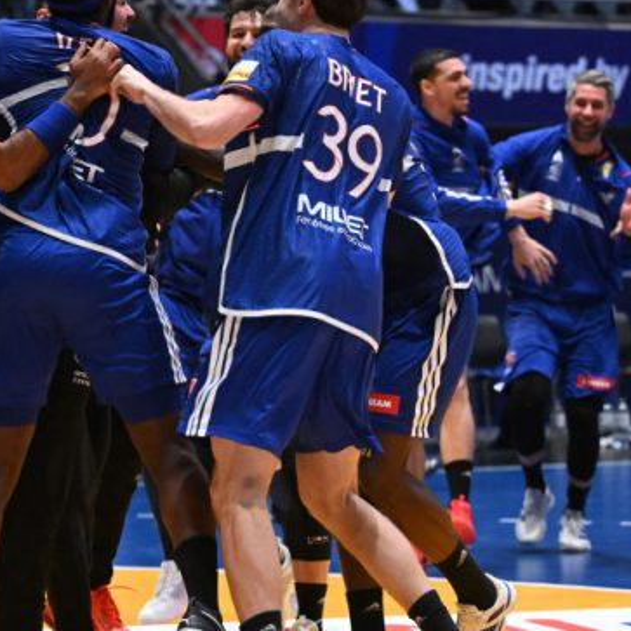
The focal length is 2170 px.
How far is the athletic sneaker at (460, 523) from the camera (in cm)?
957.0
